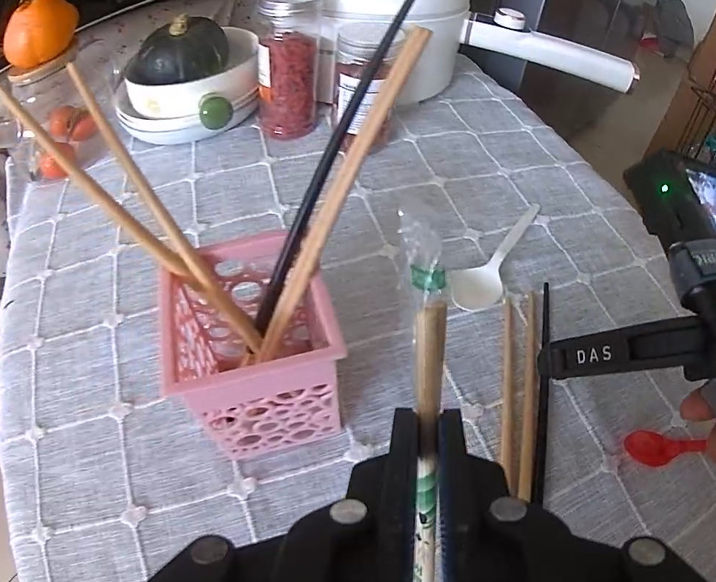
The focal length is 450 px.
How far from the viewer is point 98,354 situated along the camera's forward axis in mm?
277

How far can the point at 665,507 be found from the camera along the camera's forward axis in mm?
210

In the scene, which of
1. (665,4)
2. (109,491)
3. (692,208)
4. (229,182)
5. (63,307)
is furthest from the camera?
(665,4)

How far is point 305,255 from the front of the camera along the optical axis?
196 millimetres

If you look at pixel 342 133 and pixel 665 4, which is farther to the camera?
pixel 665 4

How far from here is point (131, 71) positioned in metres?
0.377

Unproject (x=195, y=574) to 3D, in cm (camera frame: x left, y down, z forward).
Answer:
(2.7, 4.3, 5.7)

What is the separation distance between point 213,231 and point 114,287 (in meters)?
0.092

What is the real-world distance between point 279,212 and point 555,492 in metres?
0.291

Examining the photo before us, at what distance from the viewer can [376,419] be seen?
26.0cm

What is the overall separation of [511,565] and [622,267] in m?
0.354

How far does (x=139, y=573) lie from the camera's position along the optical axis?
0.194m

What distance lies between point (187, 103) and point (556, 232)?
0.358m

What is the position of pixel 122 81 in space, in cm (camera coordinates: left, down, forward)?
(27.2, -23.3, 41.5)

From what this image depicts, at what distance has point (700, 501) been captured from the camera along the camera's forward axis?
207mm

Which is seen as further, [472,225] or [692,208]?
[472,225]

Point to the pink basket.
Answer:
(257,355)

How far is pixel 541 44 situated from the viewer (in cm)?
41.0
